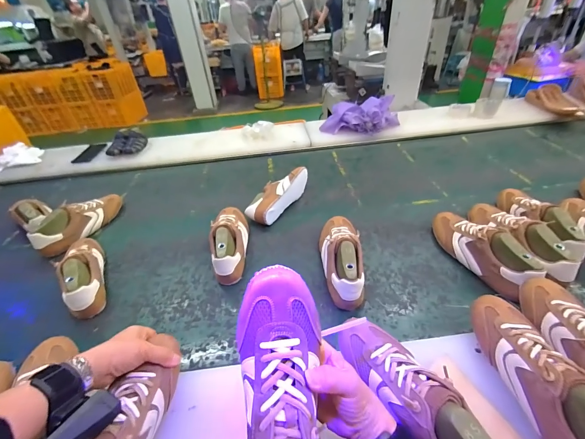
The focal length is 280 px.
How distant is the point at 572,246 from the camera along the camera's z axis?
57.1 cm

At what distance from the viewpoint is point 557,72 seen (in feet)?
5.09

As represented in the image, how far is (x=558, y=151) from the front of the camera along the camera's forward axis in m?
1.00

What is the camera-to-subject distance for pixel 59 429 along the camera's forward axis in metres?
0.28

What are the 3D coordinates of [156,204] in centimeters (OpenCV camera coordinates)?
(-46.1, -5.1, 94.6)

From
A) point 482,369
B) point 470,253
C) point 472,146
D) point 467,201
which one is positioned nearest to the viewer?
point 482,369

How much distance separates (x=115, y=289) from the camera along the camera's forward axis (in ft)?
2.17

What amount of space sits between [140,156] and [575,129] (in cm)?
182.9

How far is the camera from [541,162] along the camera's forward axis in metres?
0.96

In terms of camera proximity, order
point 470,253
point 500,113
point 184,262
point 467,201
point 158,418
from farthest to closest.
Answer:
point 500,113
point 467,201
point 184,262
point 470,253
point 158,418

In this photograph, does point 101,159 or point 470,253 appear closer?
point 470,253

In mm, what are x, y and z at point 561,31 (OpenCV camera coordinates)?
(1502, -1050, 1552)

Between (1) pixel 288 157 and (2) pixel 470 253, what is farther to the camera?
(1) pixel 288 157

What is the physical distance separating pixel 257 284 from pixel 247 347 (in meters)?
0.06

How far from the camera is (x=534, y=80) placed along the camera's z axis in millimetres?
1590

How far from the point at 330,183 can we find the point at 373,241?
0.30m

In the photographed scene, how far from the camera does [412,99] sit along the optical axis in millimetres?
1388

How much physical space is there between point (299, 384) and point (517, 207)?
764 millimetres

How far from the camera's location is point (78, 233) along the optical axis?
797 millimetres

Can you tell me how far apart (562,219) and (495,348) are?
40.5 cm

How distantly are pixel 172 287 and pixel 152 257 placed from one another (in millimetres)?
135

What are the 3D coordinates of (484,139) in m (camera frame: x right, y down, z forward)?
(0.782, -0.328, 1.130)

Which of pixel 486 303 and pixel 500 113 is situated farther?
pixel 500 113
